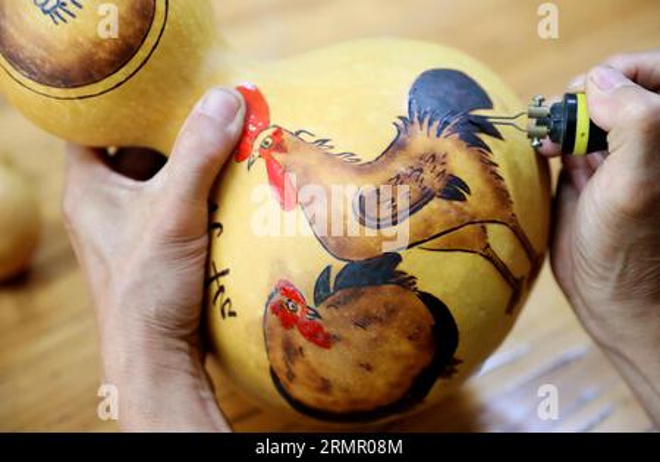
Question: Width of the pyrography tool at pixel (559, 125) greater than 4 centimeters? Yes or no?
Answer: no

